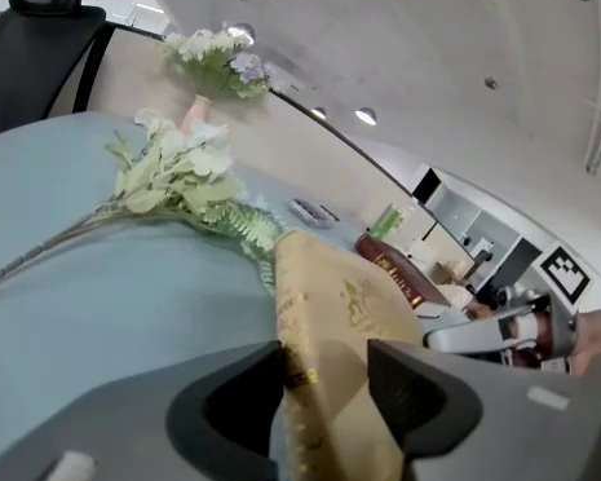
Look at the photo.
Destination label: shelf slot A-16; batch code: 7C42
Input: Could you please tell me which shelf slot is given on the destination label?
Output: Shelf slot A-16
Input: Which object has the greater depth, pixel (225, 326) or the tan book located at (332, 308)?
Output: pixel (225, 326)
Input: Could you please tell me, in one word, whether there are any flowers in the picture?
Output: Yes
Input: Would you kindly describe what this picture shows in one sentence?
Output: A gripper's dark jaws are around a tan book with gold decoration on a light blue table, with artificial-looking flowers, a dark red book and other items nearby.
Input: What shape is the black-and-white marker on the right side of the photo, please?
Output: The black-and-white marker is square.
